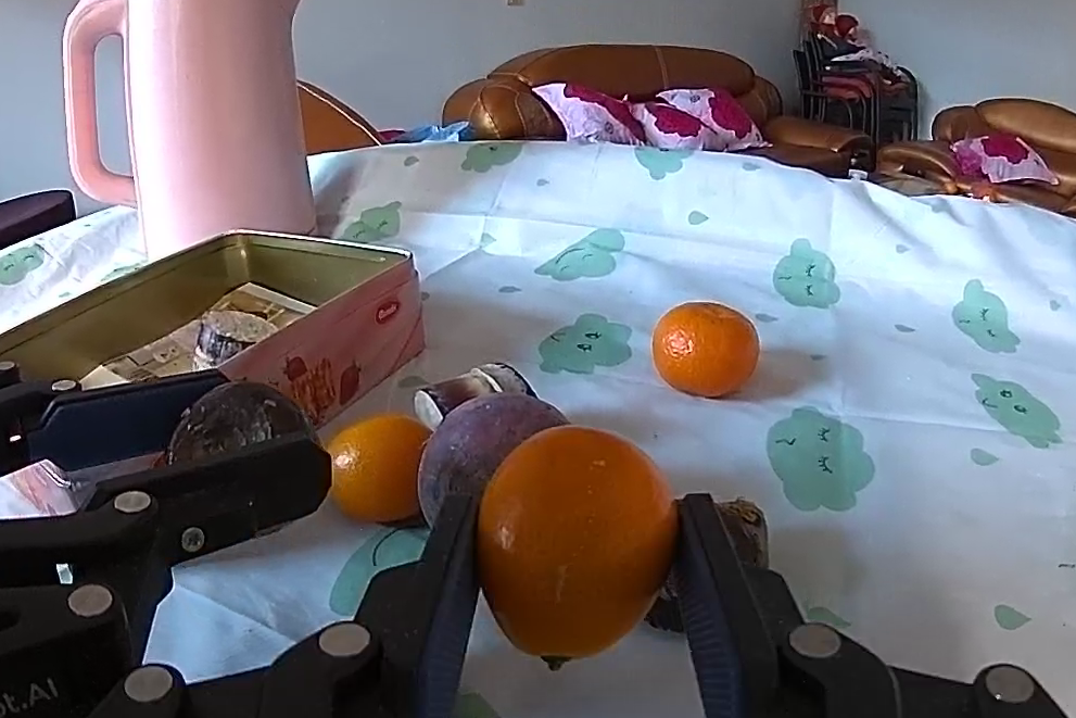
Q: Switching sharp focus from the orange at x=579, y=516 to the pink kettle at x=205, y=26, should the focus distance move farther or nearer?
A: farther
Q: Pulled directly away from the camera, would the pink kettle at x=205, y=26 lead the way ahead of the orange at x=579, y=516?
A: yes
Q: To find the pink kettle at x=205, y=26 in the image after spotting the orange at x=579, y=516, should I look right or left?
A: left
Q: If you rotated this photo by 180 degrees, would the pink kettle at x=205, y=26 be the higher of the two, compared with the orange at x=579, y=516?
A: no
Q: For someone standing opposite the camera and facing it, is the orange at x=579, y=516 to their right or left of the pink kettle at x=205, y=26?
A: left
